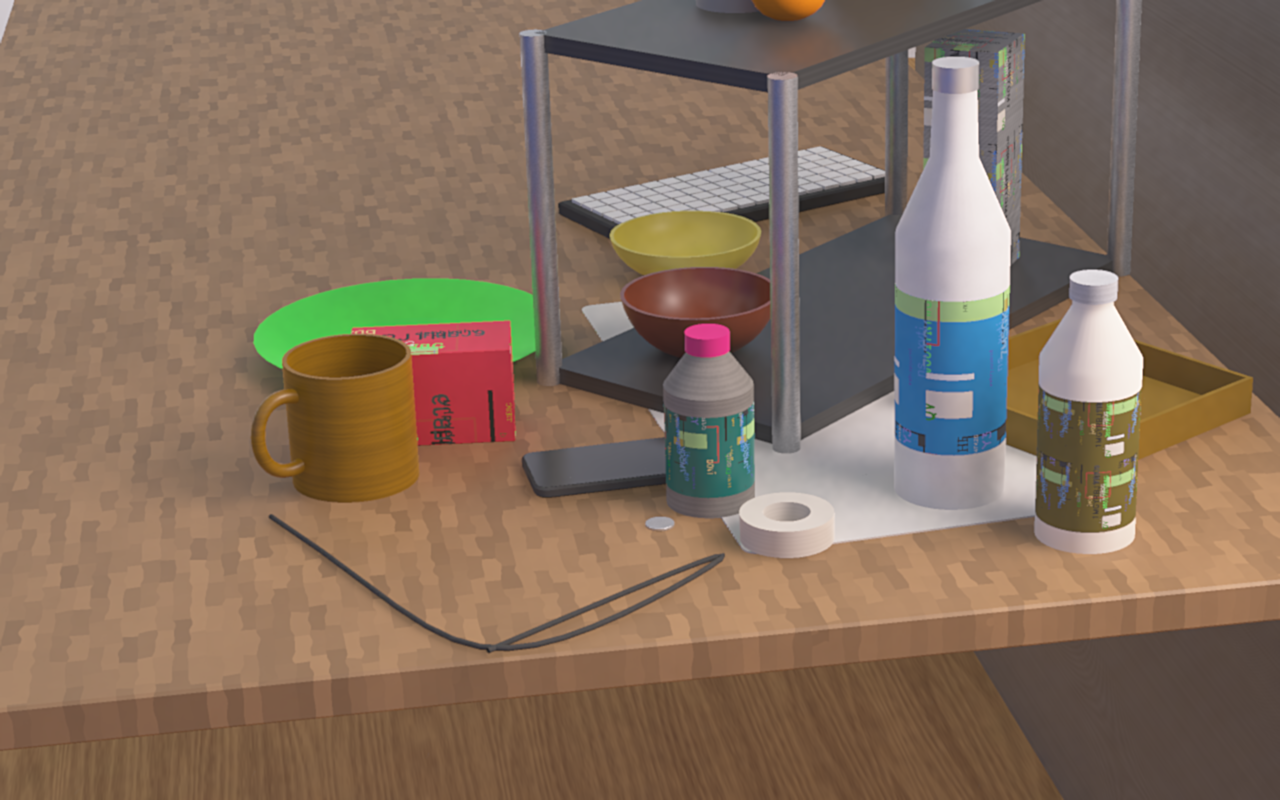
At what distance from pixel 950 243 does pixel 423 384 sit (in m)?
0.415

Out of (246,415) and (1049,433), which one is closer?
(1049,433)

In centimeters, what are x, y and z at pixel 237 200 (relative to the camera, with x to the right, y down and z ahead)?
(-38.7, -19.2, 244.6)

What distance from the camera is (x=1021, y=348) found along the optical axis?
77.09 inches

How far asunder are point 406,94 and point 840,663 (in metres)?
1.365

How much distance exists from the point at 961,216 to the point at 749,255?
1.730 feet

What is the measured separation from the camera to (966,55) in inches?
80.80

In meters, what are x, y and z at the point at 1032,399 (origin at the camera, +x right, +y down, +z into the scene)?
(0.293, 0.000, 1.898)

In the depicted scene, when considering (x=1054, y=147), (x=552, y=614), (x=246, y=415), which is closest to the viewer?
(x=552, y=614)

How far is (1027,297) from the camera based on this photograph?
81.71 inches

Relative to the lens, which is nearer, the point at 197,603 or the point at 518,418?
the point at 197,603

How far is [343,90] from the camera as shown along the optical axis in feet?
9.251

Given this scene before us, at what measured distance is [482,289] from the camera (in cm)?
212.7

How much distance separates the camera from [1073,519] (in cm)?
165.1

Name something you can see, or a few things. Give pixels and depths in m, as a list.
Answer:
- phone (596, 468): 1.789 m

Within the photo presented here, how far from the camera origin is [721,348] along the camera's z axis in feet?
5.574

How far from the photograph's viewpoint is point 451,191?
2451 millimetres

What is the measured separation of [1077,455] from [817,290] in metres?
0.509
